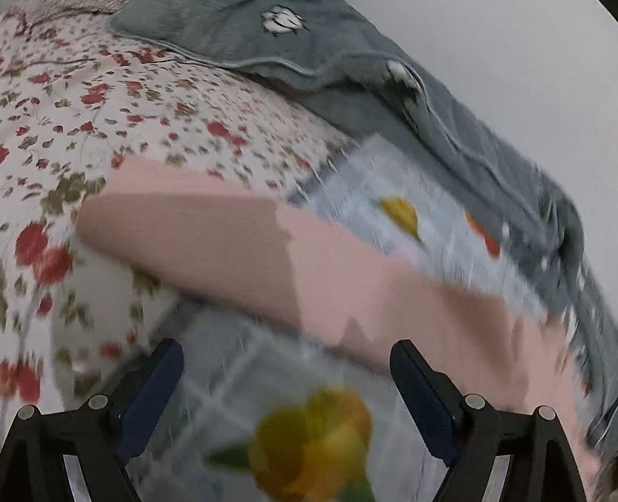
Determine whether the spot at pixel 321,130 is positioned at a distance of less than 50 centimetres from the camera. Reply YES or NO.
YES
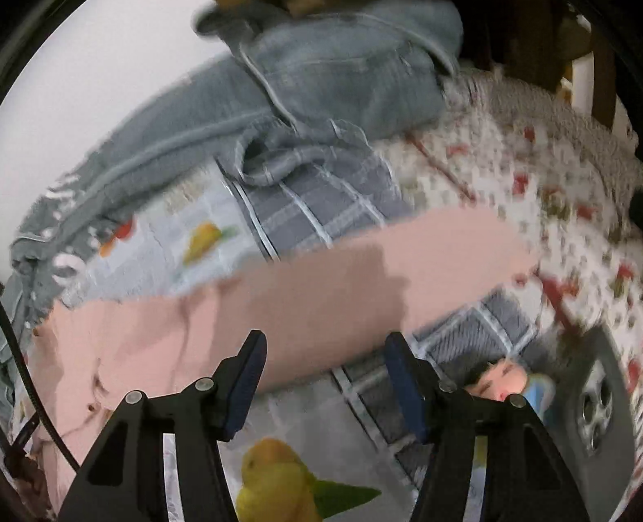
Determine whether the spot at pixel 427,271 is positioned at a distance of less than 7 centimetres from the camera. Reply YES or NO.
NO
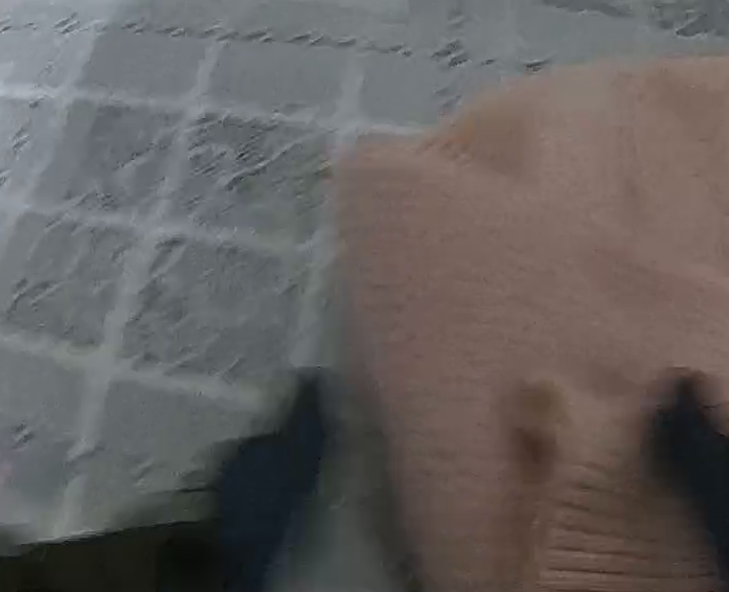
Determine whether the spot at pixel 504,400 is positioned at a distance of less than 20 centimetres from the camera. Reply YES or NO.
YES
